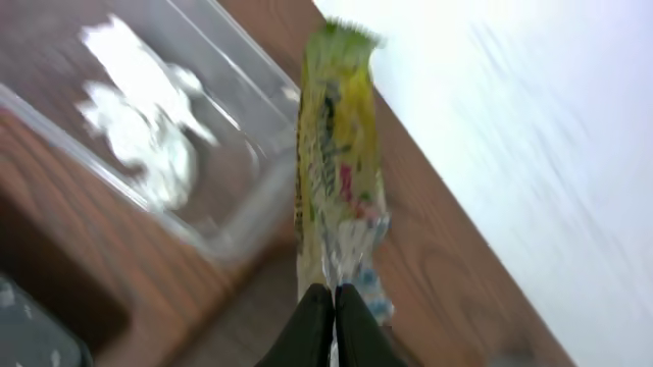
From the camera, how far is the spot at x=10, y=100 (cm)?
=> 23.1 centimetres
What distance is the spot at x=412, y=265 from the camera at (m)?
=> 0.404 metres
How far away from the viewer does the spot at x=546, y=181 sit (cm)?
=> 36.7 centimetres
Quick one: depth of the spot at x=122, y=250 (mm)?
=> 251 millimetres
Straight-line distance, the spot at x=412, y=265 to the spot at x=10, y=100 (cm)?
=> 40.2 centimetres
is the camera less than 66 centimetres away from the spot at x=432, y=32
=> yes
